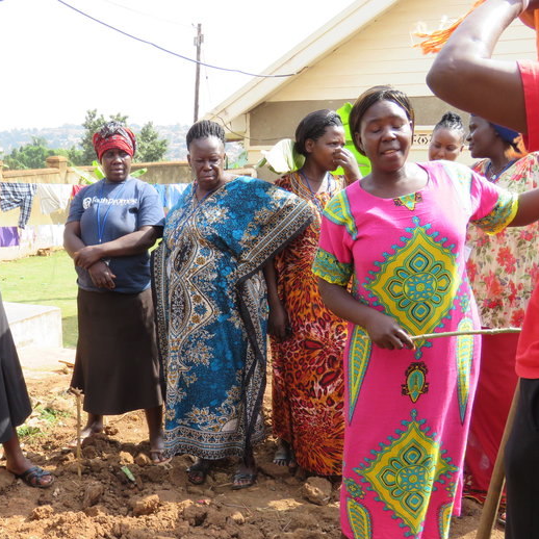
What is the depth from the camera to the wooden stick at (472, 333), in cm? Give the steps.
Opposite edges: (411, 337), (521, 329)
Physical size across the line of sight ≈ 33.0 cm
Size in the image = √((521 − 411)² + (337 − 329)²) = 110 px
Focal length ≈ 640 px
Distance from the camera = focal length × physical size / size in the image = 640 × 33.0 / 110 = 192.0 cm
